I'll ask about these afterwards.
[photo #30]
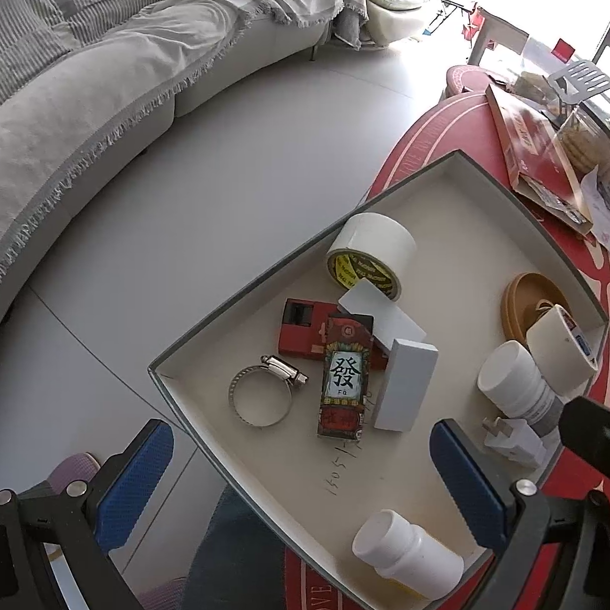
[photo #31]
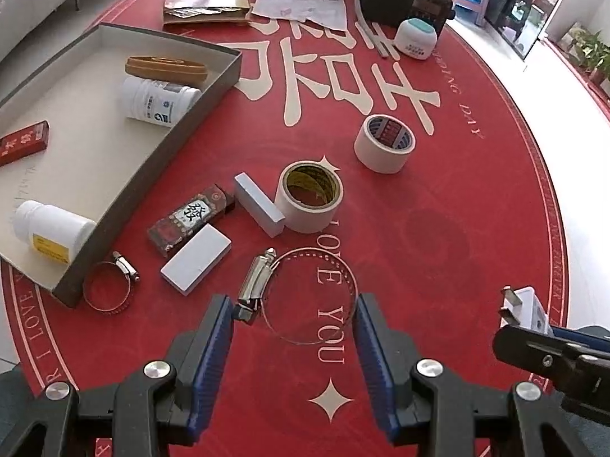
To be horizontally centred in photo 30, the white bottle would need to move left.
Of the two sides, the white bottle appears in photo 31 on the left.
